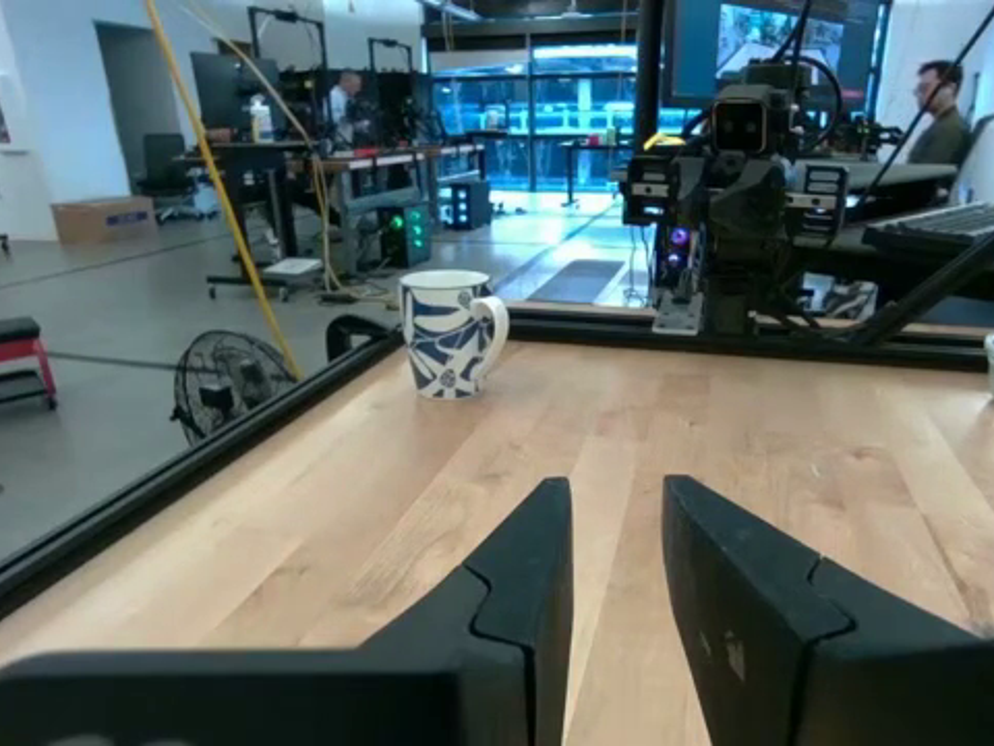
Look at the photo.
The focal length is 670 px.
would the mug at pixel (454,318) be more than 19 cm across No
